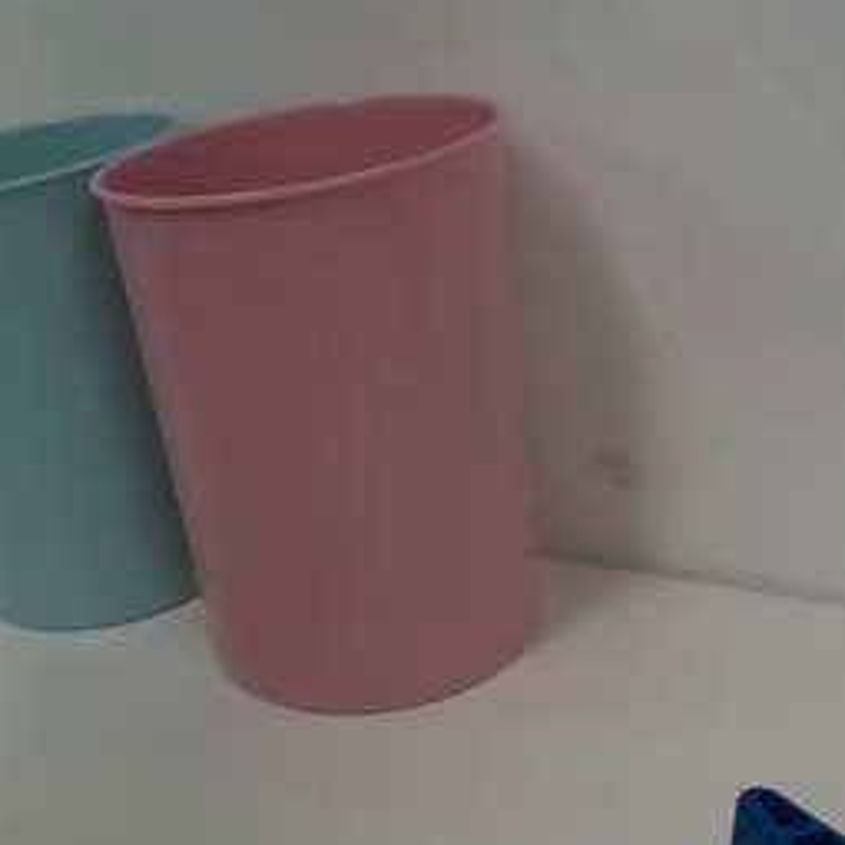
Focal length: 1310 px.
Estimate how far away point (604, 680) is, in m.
0.530
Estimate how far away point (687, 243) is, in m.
0.525
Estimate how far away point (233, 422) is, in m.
0.492
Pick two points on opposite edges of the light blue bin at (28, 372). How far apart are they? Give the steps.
True size ~ 26.2 cm
Edge pixels: (8, 131), (33, 630)
Apparent size = sqrt((33 - 8)**2 + (630 - 131)**2) = 500 px
